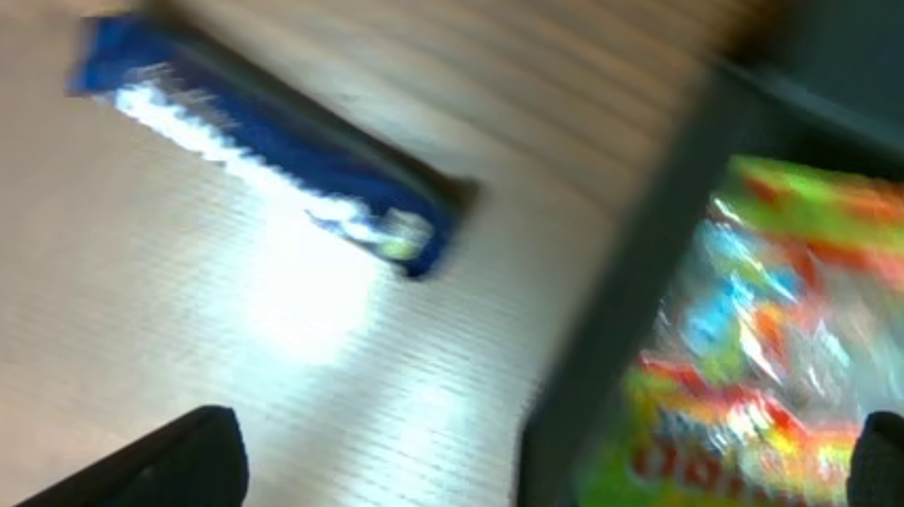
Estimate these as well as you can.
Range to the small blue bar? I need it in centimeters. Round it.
24 cm
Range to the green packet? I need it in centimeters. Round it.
26 cm
